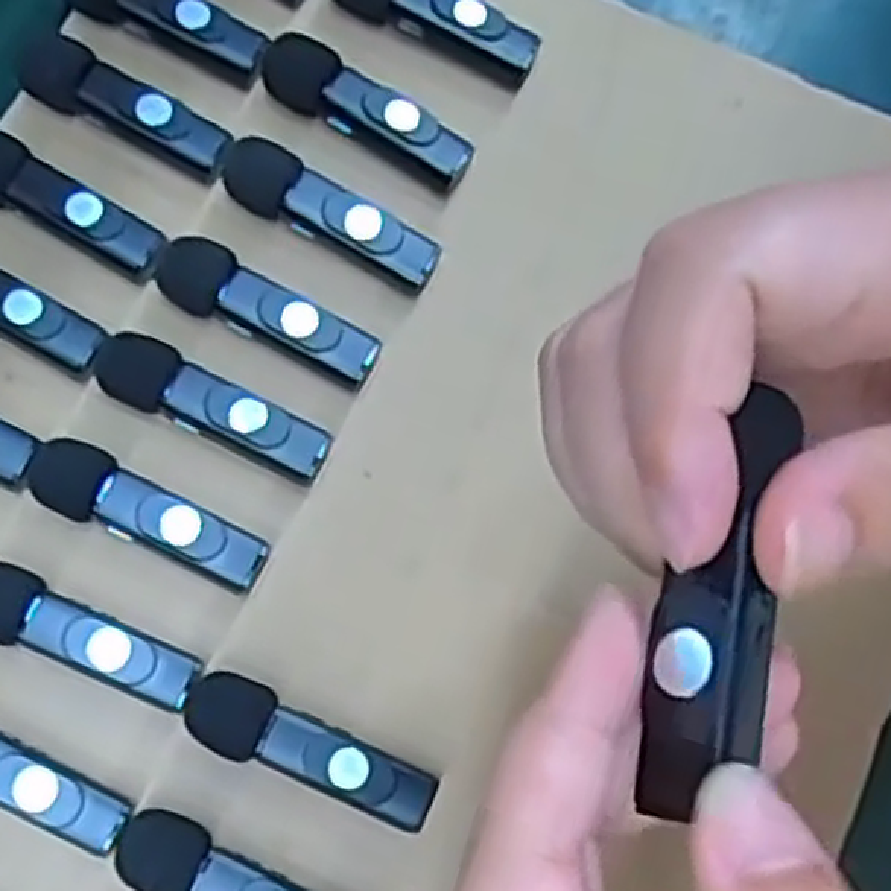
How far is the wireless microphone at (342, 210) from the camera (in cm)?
33.2
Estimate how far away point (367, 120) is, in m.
0.334
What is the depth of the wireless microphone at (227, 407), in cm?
31.8
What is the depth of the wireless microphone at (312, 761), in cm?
29.6
